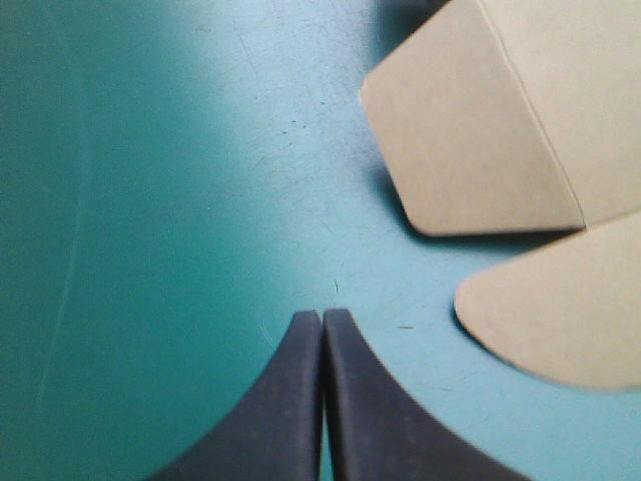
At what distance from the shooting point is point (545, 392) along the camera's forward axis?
11.33 inches

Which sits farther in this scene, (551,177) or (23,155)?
(23,155)

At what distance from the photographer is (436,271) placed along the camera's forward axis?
1.080 feet

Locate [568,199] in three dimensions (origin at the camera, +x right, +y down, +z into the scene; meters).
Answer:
(0.124, -0.008, 0.246)

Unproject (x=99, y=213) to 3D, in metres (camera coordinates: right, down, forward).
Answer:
(-0.160, -0.001, 0.366)

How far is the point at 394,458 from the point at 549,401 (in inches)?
10.48

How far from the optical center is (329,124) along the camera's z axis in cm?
39.5

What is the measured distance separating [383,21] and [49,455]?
1.347 feet

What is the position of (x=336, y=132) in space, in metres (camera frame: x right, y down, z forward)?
(0.015, -0.066, 0.391)

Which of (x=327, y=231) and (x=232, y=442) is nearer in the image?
(x=232, y=442)

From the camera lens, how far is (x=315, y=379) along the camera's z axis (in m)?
0.090

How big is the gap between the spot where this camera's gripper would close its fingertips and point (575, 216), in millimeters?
181

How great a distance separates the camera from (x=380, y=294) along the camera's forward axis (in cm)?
32.4

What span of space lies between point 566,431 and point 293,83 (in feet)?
1.028

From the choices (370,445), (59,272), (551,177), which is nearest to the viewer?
(370,445)

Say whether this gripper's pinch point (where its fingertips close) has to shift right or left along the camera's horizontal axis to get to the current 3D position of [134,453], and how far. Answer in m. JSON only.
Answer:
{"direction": "left", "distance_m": 0.105}

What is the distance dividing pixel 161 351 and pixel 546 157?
9.81 inches

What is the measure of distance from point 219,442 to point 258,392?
0.015m

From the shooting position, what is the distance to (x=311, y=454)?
0.064 meters

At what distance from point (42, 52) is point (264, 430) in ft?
1.610

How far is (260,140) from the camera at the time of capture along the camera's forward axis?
0.392 metres

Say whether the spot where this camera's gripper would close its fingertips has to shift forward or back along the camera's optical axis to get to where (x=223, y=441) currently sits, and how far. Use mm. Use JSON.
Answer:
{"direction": "back", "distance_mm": 53}

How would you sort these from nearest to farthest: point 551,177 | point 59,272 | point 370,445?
point 370,445
point 551,177
point 59,272

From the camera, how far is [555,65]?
238 mm

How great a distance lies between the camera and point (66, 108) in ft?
1.379

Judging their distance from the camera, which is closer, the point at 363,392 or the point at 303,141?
the point at 363,392

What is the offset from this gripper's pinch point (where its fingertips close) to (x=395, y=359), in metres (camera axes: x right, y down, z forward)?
(0.046, 0.056, 0.182)
